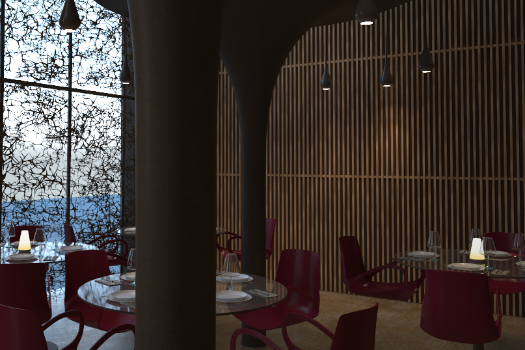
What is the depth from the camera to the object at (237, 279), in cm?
497.2
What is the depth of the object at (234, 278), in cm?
497.2
